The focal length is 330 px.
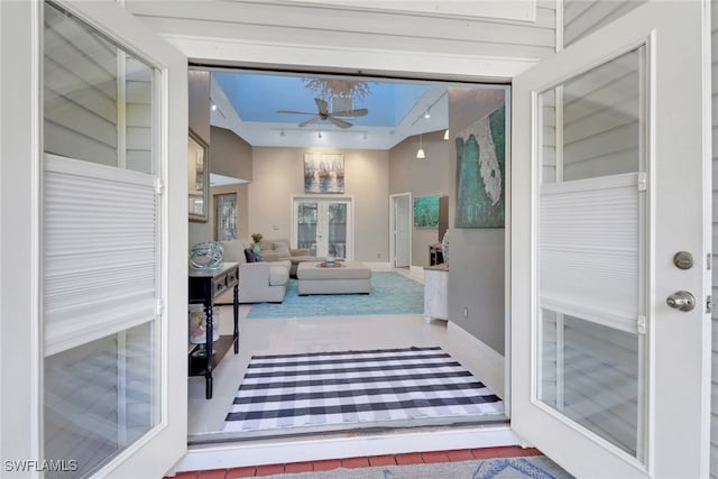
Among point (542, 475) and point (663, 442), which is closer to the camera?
point (663, 442)

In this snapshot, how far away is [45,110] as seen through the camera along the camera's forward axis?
107 cm

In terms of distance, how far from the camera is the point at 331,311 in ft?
15.1

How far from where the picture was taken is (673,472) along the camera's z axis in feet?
3.63

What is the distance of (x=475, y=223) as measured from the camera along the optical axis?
115 inches

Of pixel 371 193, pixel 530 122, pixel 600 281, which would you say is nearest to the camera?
pixel 600 281

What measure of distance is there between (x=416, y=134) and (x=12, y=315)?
812cm

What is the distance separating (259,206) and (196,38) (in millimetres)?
7710

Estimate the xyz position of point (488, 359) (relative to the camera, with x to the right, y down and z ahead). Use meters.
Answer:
(1.05, 0.97, 2.64)

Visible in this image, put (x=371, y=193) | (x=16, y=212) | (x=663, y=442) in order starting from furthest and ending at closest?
(x=371, y=193)
(x=663, y=442)
(x=16, y=212)

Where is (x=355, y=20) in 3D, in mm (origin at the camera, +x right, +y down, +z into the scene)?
(-20, -1109, 1650)

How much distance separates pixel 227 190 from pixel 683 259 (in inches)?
362

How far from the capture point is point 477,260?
9.61 ft

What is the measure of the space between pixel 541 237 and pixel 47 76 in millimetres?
2079

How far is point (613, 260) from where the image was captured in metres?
1.32

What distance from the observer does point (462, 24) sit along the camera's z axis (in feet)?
5.61

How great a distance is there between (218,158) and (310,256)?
10.6 ft

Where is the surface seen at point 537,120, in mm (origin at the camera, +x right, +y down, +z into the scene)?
(900, -598, 1639)

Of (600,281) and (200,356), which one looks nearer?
(600,281)

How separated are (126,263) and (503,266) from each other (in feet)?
7.72

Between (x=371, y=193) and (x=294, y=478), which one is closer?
(x=294, y=478)

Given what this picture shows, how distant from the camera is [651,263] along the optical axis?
3.86 ft

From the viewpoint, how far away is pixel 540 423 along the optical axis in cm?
158
